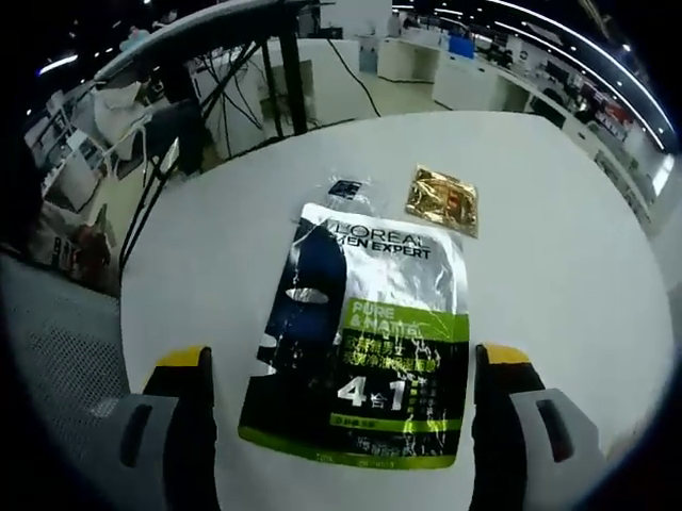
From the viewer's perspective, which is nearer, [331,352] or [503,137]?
[331,352]

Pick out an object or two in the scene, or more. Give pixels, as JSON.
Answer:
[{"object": "white table", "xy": [554, 245]}]

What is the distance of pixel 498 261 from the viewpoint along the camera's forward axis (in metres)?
0.142

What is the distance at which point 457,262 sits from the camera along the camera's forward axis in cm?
14.2

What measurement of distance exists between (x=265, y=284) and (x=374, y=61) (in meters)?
4.045

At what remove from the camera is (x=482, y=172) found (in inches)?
7.93

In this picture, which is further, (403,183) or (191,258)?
(403,183)

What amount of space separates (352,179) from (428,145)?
114mm

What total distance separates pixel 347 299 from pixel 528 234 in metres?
0.176

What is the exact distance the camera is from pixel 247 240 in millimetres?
152

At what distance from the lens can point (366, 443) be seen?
0.270 feet

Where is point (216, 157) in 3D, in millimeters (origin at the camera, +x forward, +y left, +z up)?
(1393, 942, 710)

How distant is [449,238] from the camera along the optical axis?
153 mm

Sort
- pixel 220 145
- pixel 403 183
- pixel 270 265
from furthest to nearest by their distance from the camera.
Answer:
pixel 220 145
pixel 403 183
pixel 270 265

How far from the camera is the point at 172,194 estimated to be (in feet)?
0.606

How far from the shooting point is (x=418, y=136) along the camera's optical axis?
9.21 inches

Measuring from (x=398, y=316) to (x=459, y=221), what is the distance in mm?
95

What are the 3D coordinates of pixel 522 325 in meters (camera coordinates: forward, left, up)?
(0.114, -0.126, -0.051)
